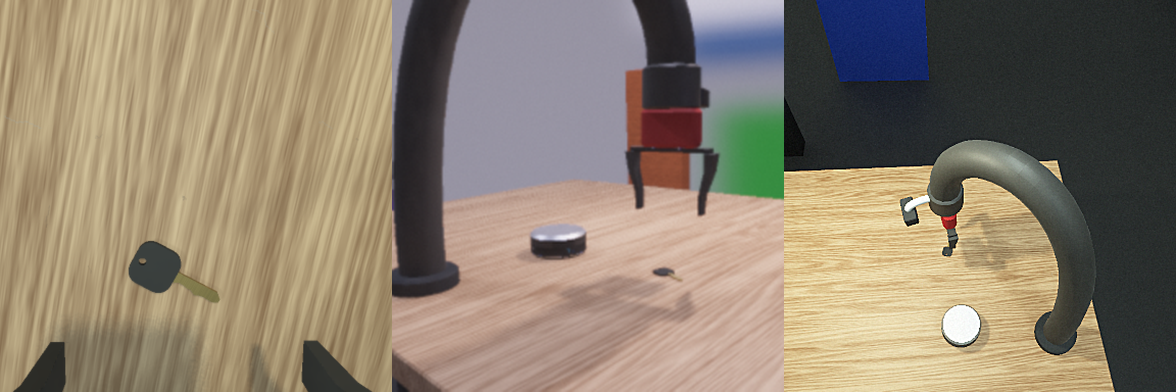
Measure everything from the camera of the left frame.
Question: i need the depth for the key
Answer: 21.1 cm from the camera.

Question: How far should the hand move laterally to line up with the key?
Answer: 0.5 cm left or so.

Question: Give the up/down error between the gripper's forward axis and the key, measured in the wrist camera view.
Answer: 0.4 cm up.

